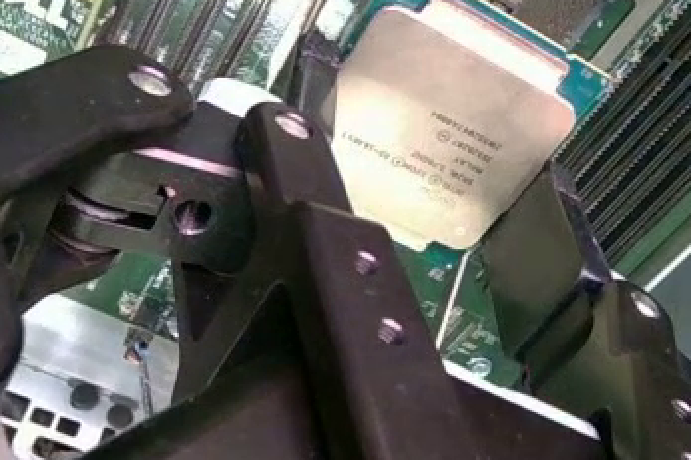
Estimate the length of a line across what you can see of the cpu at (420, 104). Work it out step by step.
Actual size ~ 4.2 cm
Opposite edges: (347, 58), (532, 175)
Apparent size = sqrt((532 - 347)**2 + (175 - 58)**2) = 219 px
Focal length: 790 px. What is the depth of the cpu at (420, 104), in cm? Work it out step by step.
Distance from the camera = focal length * actual size / apparent size = 790 * 4.2 / 219 = 15.2 cm
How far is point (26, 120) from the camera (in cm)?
8.6
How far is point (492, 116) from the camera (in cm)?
14.5
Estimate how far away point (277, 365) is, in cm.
7.7
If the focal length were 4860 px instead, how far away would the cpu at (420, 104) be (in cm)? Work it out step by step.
Distance from the camera = focal length * actual size / apparent size = 4860 * 4.2 / 219 = 93.2 cm
